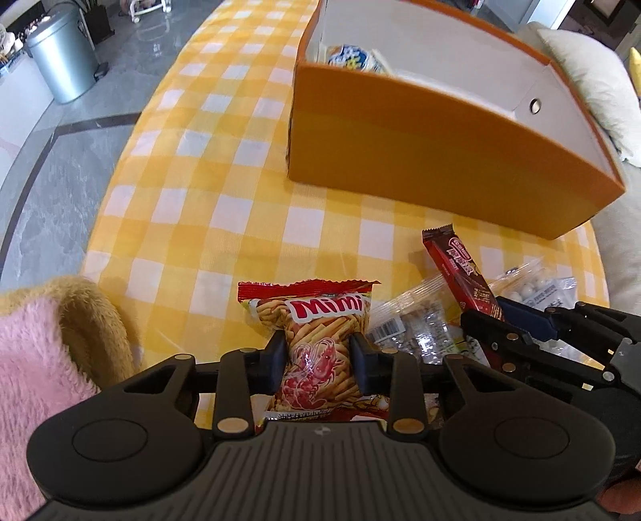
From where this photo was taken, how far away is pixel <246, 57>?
about 28.8cm
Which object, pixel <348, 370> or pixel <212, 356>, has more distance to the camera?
pixel <212, 356>
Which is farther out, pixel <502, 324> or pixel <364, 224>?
pixel <364, 224>
